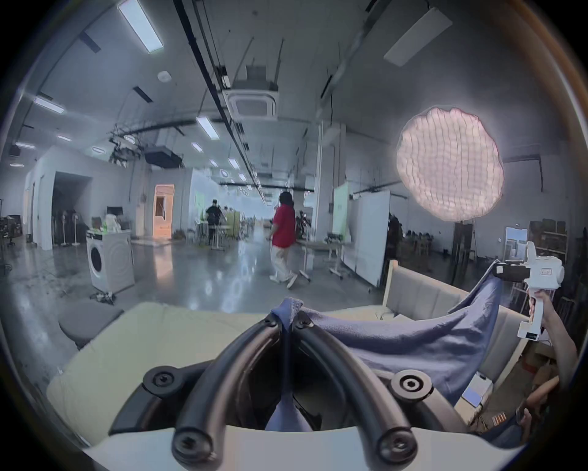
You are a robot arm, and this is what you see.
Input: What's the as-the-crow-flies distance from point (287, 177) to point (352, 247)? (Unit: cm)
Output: 505.5 centimetres
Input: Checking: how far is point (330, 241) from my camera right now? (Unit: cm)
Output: 370.7 centimetres
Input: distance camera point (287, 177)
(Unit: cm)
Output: 785.2 centimetres
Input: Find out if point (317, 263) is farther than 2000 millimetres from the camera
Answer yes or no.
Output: yes
